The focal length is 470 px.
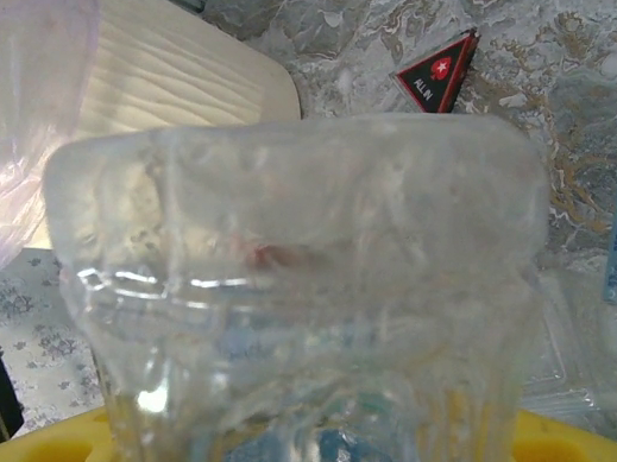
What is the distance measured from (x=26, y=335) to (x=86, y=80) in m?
0.473

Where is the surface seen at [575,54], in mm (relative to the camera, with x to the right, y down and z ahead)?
(142, -94, 249)

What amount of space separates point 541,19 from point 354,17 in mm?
172

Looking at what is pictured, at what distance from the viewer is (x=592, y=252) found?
227 millimetres

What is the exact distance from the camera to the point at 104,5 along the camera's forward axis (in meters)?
0.315

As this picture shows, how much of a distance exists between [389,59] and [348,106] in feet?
0.159

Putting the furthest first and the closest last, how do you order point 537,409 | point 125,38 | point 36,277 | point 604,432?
point 36,277, point 125,38, point 537,409, point 604,432

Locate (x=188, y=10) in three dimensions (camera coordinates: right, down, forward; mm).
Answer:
(-186, -342, 718)

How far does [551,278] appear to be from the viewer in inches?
9.44

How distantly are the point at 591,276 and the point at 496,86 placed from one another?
0.412ft

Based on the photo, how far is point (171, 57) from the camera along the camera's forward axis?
0.347 meters

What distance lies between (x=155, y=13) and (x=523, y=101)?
272mm

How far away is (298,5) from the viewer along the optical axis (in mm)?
469

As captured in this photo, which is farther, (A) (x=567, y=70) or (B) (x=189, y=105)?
(B) (x=189, y=105)

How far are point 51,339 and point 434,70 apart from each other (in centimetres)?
61.2

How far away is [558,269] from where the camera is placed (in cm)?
23.8

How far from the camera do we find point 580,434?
7.1 cm

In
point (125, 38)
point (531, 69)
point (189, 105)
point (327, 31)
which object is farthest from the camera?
point (327, 31)

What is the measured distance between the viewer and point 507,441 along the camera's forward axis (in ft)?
0.227

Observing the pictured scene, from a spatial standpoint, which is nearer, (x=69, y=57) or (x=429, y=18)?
(x=69, y=57)

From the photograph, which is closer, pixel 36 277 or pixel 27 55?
pixel 27 55

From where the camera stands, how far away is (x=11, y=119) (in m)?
0.266

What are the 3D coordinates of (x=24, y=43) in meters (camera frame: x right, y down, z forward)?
(-0.167, -0.110, 0.269)
